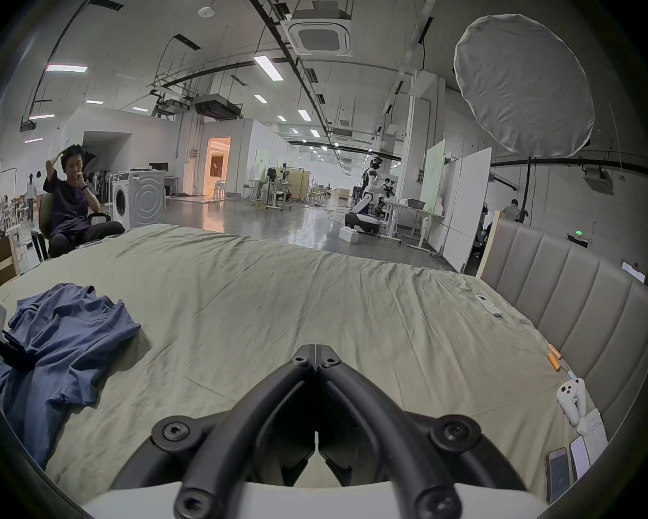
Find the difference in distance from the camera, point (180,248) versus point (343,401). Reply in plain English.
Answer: Point (180,248) is farther by 62.6 centimeters.
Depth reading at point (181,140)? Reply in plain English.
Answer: I'd say 523.4 centimeters.
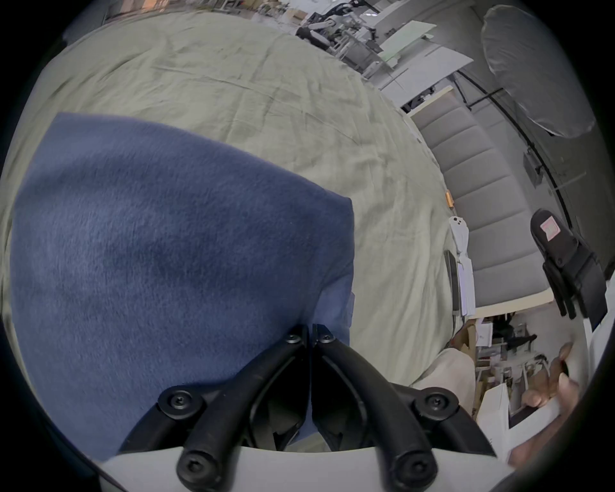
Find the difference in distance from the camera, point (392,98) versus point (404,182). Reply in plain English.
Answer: Point (392,98) is farther by 168.4 centimeters.
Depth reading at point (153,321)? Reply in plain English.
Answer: I'd say 6.5 centimeters.
